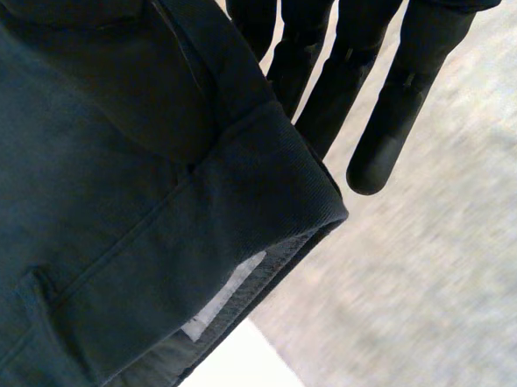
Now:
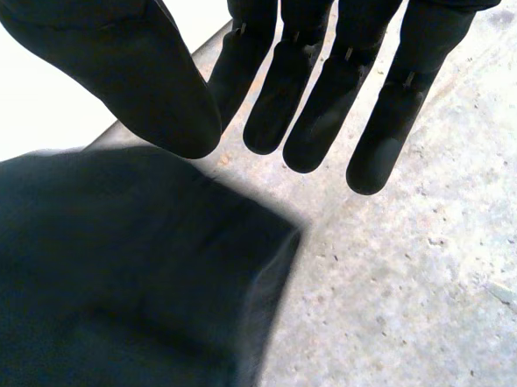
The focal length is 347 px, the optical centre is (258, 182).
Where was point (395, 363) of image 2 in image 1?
[402, 206]
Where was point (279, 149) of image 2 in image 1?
hidden
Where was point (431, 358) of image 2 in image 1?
[435, 200]
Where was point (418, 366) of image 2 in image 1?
[422, 207]
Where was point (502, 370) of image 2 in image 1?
[499, 205]
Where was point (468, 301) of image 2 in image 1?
[475, 148]
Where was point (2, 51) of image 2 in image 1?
out of view
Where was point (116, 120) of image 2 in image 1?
out of view
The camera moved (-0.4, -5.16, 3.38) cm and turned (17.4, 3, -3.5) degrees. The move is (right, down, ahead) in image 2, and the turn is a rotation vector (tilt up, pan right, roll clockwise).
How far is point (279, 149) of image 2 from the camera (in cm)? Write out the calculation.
In image 1: hidden, so can't triangulate
Depth ~ 76.4 cm
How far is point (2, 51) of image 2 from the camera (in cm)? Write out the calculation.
In image 1: out of view, so can't triangulate
Depth ~ 66.7 cm
